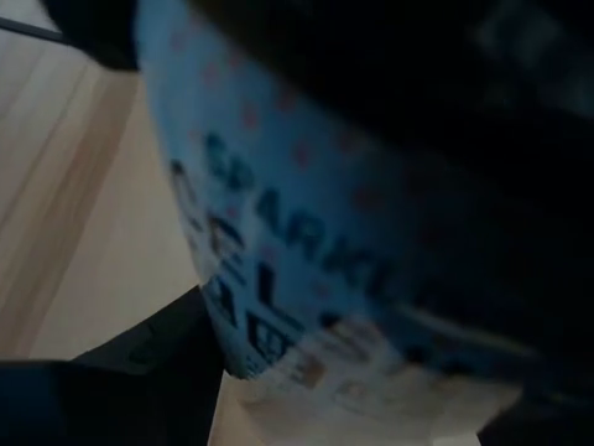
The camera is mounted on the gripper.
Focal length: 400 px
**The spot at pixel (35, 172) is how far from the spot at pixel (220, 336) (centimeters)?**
Roughly 28 centimeters in a straight line.

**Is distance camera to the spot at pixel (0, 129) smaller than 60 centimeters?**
yes

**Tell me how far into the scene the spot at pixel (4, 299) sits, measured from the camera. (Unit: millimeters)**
Looks like 248 millimeters.

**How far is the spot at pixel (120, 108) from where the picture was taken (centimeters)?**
It's 33 centimeters away.

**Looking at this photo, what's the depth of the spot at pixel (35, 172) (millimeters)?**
293 millimeters, roughly.

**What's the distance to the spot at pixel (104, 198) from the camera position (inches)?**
Around 12 inches.

